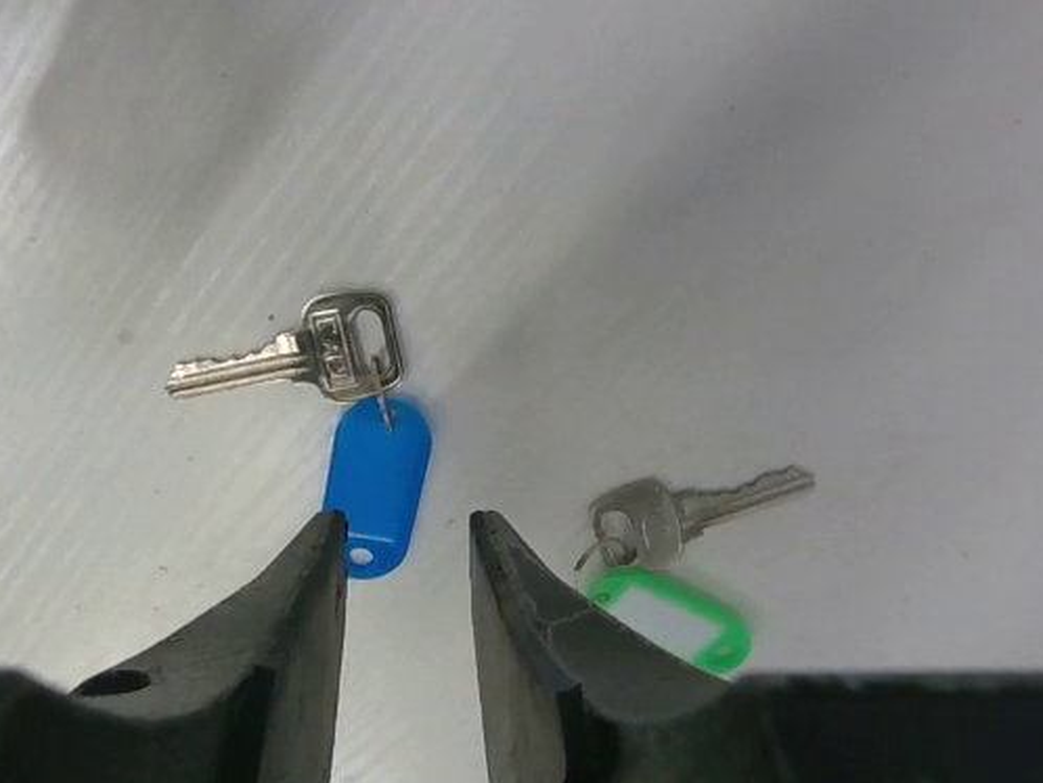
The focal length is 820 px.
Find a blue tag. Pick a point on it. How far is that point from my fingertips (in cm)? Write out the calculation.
Where the fingertips would meet: at (408, 526), depth ≈ 14.9 cm
Blue tag: at (380, 463), depth ≈ 18.3 cm
Ahead = object depth - fingertip depth = 18.3 - 14.9 = 3.4 cm
Right of the fingertips ≈ -0.7 cm
Down from the fingertips ≈ -1.0 cm
Total distance = √(ahead² + right² + down²) = √(3.4² + (-0.7)² + (-1.0)²) = 3.6 cm
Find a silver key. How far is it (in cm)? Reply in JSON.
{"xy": [323, 352], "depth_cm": 17.7}
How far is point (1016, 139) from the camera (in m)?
0.16
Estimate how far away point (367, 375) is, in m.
0.18
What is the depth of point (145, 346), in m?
0.18
